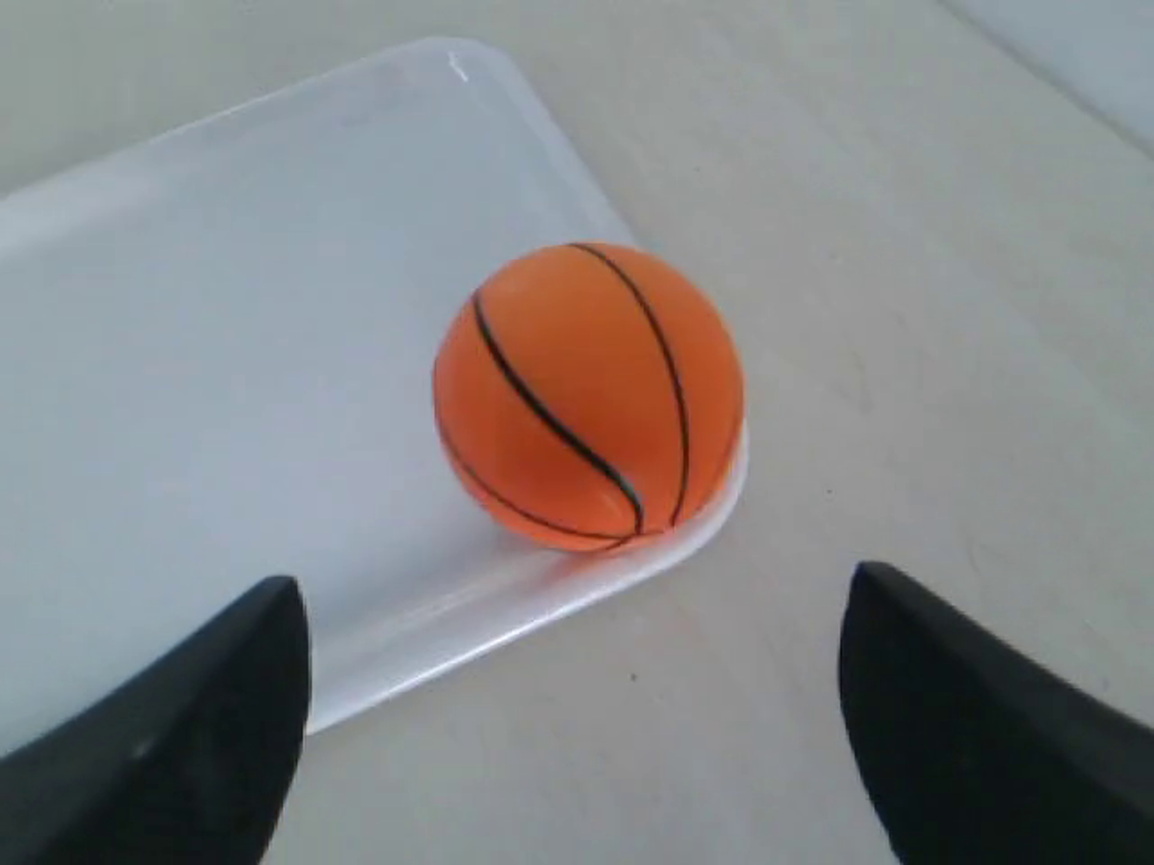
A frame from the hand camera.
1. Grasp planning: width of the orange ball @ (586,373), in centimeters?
Approx. 5.5 cm
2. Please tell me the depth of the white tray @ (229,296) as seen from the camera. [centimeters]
Approx. 24.2 cm
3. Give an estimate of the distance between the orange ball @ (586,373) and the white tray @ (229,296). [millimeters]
Approx. 137 mm
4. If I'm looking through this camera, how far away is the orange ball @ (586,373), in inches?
Approx. 5.8 in
